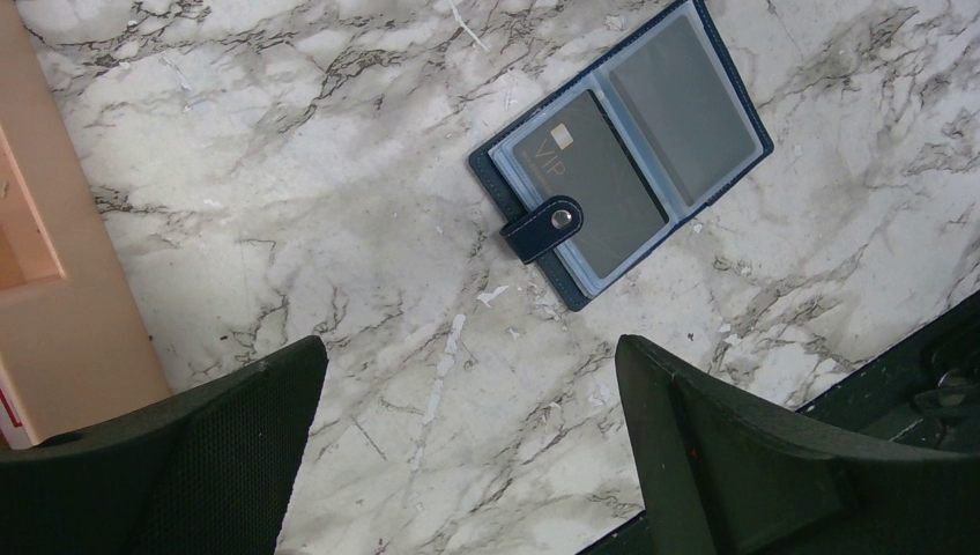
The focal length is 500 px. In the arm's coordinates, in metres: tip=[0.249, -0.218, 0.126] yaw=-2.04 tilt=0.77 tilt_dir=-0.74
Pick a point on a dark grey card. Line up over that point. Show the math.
Dark grey card: pixel (573, 156)
Where the gripper would land: (420, 290)
Offset right in the picture ≈ 0.077 m
Offset up in the picture ≈ 0.068 m
Picture right, in the arm's axes = (cos(yaw), sin(yaw)) = (cos(-2.04), sin(-2.04)) = (-0.452, -0.892)
Picture up, in the arm's axes = (-sin(yaw), cos(yaw)) = (0.892, -0.452)
Move = offset right × picture right + offset up × picture up = 0.077 × (-0.452, -0.892) + 0.068 × (0.892, -0.452) = (0.026, -0.099) m
Goal = tip + move = (0.249, -0.218) + (0.026, -0.099) = (0.275, -0.317) m
Length of the move = √(0.026² + (-0.099)²) = 0.102 m
Lined up before moving (within 0.02 m)? 0.102 ≥ 0.02, so no
